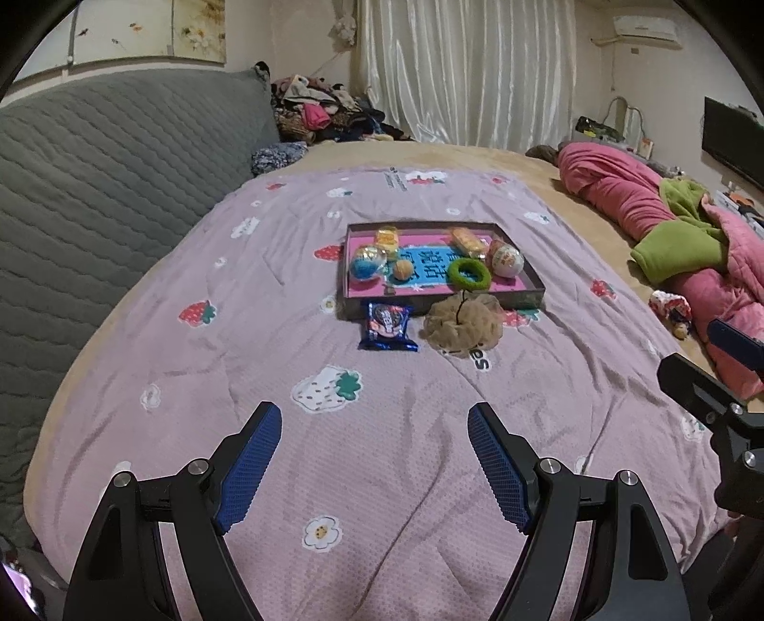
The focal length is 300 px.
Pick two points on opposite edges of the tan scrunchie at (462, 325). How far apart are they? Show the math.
Actual span ~ 10.0 cm
Opposite edges: (424, 321), (503, 326)
Apparent span = sqrt((503 - 424)**2 + (326 - 321)**2) = 79 px
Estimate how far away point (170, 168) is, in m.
0.600
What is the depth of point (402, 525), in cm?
20.4
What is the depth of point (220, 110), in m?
0.820
